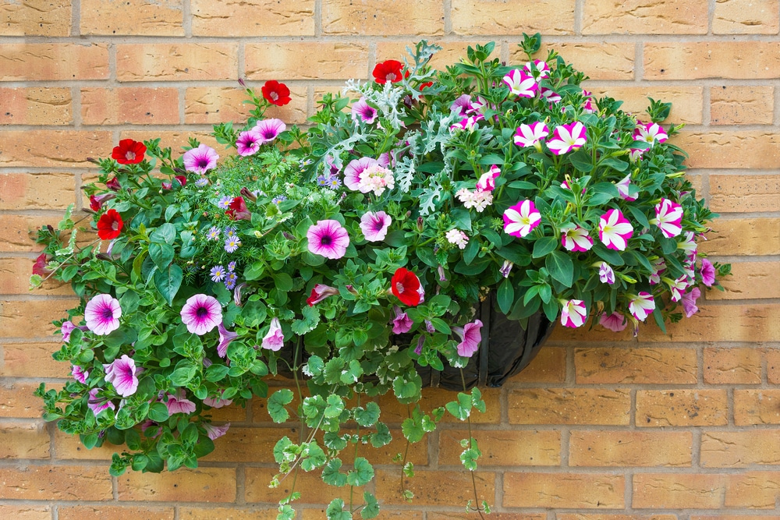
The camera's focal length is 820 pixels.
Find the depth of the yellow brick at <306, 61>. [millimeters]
Estimated at 1455 millimeters.

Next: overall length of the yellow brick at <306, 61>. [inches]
That's around 8.5 inches.

